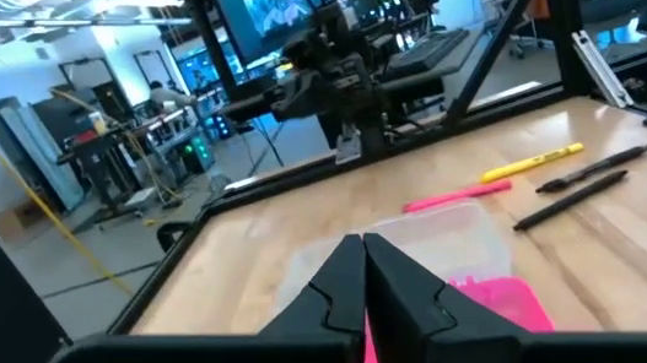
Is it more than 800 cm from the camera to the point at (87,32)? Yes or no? no
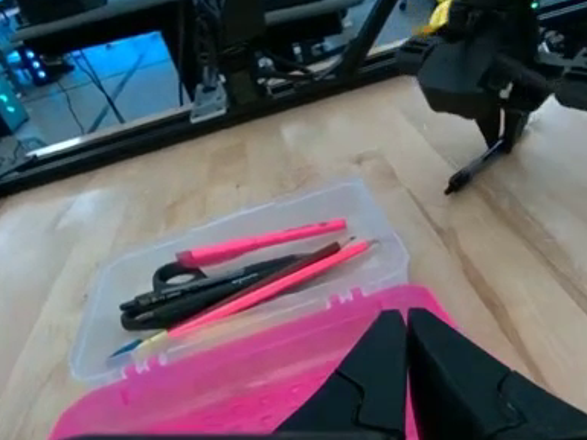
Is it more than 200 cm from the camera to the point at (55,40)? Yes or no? no
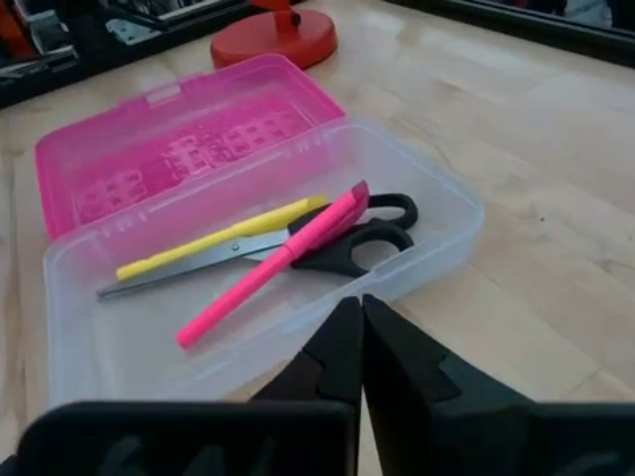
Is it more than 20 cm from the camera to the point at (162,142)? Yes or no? yes
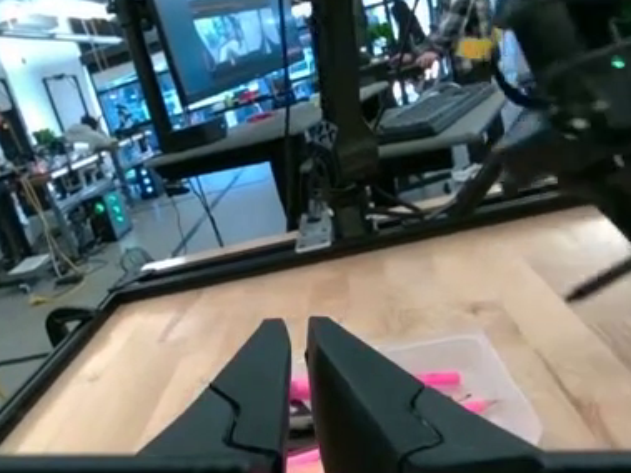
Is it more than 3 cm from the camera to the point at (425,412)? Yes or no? yes
